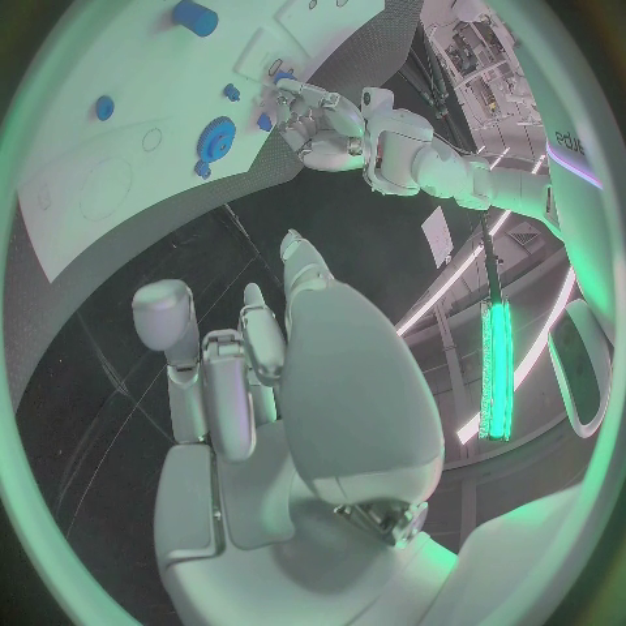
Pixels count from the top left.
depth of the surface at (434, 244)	98 cm
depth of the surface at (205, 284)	77 cm
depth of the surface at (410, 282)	110 cm
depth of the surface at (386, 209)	92 cm
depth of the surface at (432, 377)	240 cm
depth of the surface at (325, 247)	104 cm
